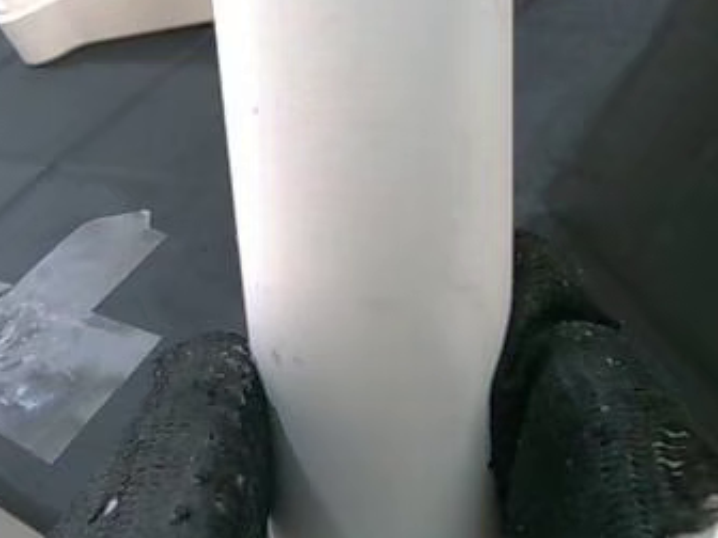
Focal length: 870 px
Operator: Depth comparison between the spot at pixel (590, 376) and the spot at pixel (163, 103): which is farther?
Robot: spot at pixel (163, 103)
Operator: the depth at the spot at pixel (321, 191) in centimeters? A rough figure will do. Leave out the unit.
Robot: 7
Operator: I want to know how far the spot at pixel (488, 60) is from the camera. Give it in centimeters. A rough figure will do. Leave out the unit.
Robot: 7
